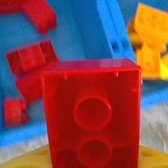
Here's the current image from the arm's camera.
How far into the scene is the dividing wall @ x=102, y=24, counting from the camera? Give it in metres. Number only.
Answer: 0.187
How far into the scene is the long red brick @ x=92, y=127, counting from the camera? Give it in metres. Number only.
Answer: 0.059
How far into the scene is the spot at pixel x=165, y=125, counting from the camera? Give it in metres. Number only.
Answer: 0.289
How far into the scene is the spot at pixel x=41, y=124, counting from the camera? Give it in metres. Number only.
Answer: 0.217
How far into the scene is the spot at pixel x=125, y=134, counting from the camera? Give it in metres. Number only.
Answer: 0.061
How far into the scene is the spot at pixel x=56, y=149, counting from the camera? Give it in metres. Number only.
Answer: 0.063
